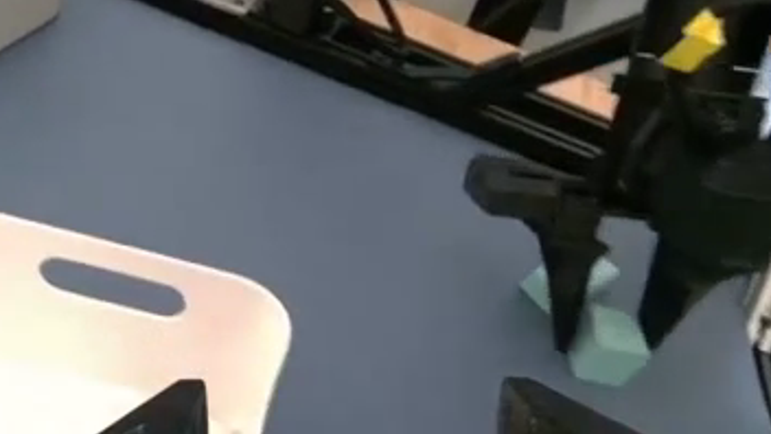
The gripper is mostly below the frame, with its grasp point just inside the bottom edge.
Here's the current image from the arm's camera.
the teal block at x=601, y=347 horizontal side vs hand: right
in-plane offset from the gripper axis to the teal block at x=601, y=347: right by 15.8 cm and down by 9.9 cm
